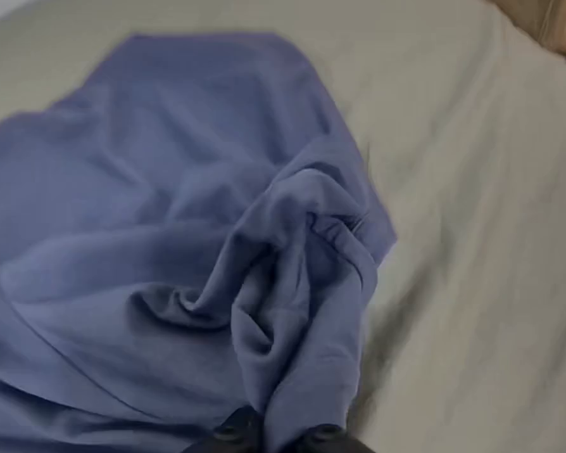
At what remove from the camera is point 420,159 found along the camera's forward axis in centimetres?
21.3

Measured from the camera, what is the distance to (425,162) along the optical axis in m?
0.21

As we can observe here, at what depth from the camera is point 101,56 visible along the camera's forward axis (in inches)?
13.48

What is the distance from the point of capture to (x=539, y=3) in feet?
0.97

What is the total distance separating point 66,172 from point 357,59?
0.24 m

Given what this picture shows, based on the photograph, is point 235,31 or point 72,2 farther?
point 72,2

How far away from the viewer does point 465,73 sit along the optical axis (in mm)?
267

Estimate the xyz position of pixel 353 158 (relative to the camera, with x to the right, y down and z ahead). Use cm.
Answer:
(4.2, -4.1, 21.0)

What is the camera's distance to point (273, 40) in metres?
0.28

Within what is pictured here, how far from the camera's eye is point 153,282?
17.3 centimetres

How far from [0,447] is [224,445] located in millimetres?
157

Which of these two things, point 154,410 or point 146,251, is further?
point 146,251

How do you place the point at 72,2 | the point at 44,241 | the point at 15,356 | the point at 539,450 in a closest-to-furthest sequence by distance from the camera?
the point at 539,450 → the point at 15,356 → the point at 44,241 → the point at 72,2

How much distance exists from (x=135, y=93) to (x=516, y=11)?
1.475 feet

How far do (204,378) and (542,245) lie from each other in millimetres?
196

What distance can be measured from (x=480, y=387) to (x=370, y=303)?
0.220 ft

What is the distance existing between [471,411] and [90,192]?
9.91 inches

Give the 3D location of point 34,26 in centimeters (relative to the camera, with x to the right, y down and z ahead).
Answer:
(-45.0, -38.3, 49.7)

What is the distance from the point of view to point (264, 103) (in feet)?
0.77

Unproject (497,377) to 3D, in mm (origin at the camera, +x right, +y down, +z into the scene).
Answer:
(102, 68, 139)

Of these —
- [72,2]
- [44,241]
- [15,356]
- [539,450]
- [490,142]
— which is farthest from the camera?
[72,2]

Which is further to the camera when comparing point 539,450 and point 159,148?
point 159,148

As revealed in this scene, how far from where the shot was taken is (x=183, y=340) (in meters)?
0.15
